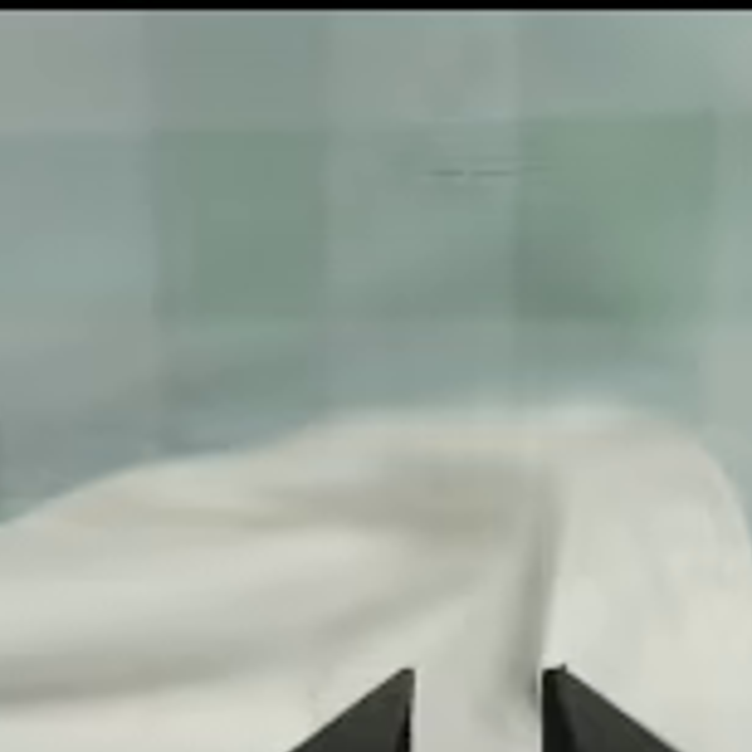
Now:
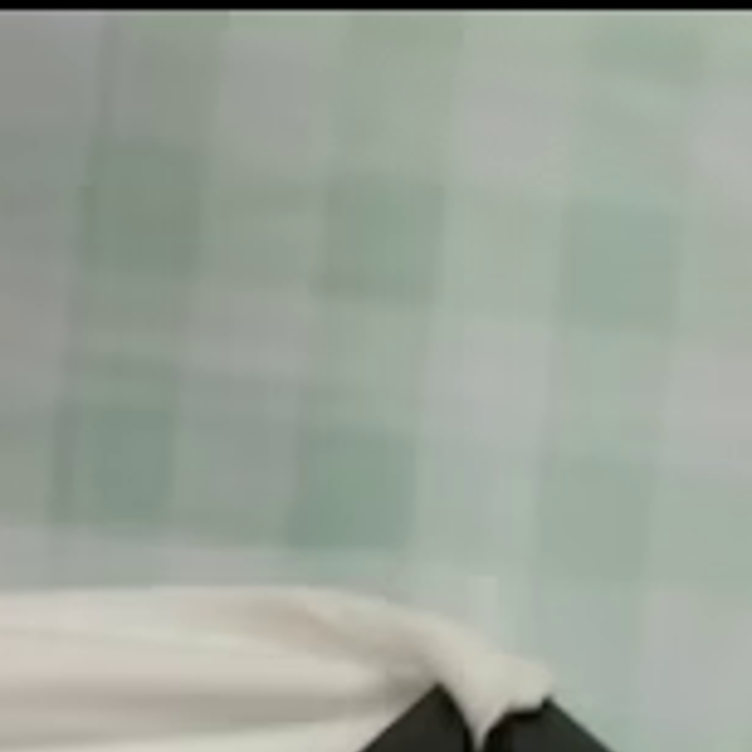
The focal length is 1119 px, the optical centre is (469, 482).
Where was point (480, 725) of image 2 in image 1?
moved
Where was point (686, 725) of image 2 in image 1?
out of view
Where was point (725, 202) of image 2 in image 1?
out of view
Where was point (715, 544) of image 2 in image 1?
out of view
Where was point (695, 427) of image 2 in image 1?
out of view
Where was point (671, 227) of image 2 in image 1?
out of view
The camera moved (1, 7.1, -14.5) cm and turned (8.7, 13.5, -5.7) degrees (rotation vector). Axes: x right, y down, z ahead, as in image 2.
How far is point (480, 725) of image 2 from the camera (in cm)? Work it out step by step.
Match in image 1: it moved, so can't triangulate
Depth by eye ≈ 17.7 cm
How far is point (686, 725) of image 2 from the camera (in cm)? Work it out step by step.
Match in image 1: out of view, so can't triangulate
Depth by eye ≈ 37.1 cm
